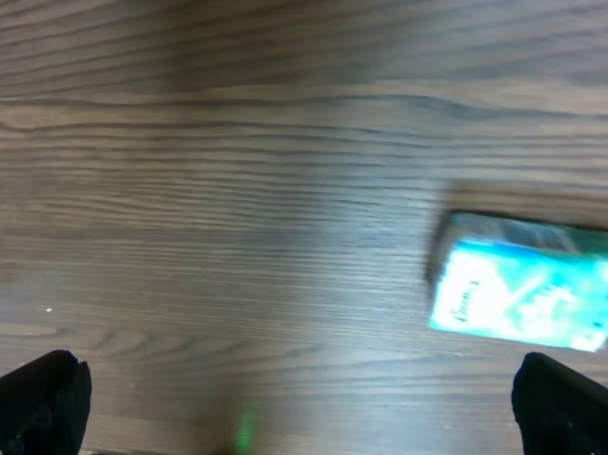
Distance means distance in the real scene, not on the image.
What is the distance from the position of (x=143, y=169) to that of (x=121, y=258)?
0.07 metres

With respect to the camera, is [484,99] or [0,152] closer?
[484,99]

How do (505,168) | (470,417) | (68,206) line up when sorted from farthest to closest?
(470,417) → (68,206) → (505,168)

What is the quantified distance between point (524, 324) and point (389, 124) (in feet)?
0.35

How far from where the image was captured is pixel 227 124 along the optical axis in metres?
0.18

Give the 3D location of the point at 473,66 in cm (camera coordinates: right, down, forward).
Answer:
(6.0, -5.7, 15.3)

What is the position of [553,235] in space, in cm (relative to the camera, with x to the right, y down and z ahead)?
(10.5, 0.4, 18.1)

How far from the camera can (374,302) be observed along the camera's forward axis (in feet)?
0.77

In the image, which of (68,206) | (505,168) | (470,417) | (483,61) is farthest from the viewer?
(470,417)

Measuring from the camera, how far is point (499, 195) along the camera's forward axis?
0.18 m

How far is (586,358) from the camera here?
239mm

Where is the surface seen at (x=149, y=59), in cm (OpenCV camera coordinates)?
(-6.2, -6.7, 16.5)

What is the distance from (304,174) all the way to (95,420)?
0.34 m

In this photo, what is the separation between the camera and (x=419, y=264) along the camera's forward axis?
213mm

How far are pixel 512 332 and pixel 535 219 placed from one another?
0.05 meters

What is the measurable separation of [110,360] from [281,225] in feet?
0.64

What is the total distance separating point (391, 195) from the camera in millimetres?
190

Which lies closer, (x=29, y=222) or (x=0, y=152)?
(x=0, y=152)

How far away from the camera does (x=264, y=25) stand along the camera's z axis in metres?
0.15

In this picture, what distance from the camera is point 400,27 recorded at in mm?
148

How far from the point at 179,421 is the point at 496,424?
0.813 feet

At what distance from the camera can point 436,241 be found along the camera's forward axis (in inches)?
8.00
